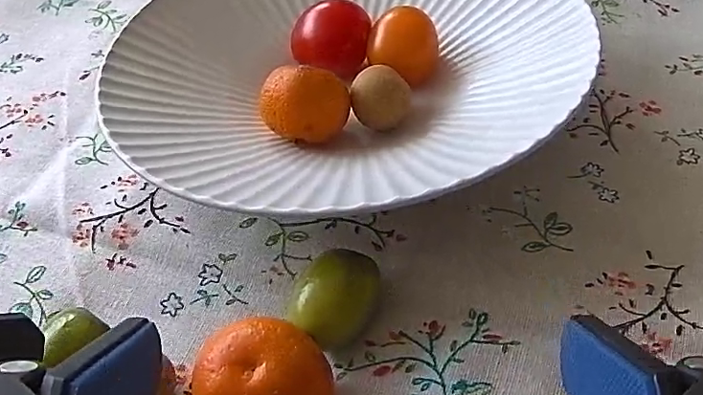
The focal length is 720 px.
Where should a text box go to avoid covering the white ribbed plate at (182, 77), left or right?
right
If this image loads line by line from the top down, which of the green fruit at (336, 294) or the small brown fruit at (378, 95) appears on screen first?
the small brown fruit
